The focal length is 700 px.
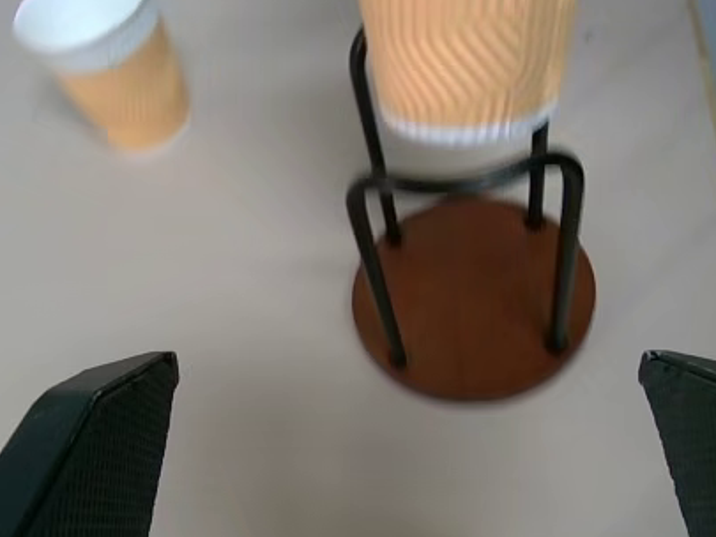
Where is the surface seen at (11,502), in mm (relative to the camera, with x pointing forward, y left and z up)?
(60, 31, -21)

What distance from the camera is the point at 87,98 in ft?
1.18

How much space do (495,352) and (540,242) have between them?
5.8cm

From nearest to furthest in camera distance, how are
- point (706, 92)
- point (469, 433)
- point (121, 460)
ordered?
1. point (121, 460)
2. point (469, 433)
3. point (706, 92)

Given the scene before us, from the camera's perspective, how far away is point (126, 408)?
0.08 metres

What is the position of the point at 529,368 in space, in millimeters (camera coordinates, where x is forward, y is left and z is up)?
(277, -68, -40)

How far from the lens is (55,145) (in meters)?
0.41

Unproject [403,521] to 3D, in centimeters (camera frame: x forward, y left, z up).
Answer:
(25.6, -1.7, -9.5)

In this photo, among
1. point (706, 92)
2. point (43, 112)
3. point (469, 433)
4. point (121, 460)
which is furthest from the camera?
point (43, 112)

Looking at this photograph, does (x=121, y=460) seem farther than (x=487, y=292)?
No

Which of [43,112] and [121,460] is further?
[43,112]

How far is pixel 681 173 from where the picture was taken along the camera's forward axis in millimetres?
327

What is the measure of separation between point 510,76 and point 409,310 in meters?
0.13

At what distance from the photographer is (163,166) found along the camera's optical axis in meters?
0.39

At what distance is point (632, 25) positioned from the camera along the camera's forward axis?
0.39m

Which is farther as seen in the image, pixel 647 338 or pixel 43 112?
pixel 43 112

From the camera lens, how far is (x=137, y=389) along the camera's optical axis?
0.09 m

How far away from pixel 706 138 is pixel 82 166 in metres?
0.33

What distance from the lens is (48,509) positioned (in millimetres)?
61

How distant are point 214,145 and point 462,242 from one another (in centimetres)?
15.7

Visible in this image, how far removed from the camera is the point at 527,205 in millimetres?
324

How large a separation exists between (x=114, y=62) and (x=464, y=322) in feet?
0.70

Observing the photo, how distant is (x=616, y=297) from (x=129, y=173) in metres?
0.26
